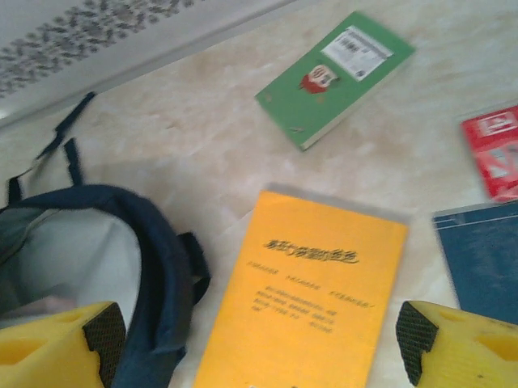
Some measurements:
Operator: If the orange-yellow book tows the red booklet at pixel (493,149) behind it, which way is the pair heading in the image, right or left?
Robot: left
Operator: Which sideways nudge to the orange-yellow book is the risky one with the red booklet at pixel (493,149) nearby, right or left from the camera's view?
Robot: right
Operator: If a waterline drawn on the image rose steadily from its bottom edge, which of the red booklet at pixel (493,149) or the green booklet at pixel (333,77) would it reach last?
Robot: the green booklet
